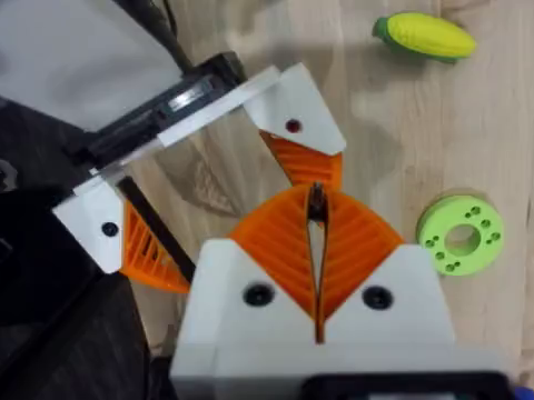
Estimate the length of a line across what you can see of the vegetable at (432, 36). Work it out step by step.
Real size ≈ 9.1 cm
Edge pixels: (375, 21), (474, 48)
Size in the image = √((474 − 375)² + (48 − 21)²) = 103 px
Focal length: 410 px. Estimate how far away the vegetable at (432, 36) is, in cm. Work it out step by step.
Depth = focal length × real size ÷ size in the image = 410 × 9.1 ÷ 103 = 36.2 cm
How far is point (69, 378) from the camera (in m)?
1.394
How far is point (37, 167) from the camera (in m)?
1.109
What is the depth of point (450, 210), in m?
0.413
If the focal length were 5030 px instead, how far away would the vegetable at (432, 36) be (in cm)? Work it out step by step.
Depth = focal length × real size ÷ size in the image = 5030 × 9.1 ÷ 103 = 444.4 cm
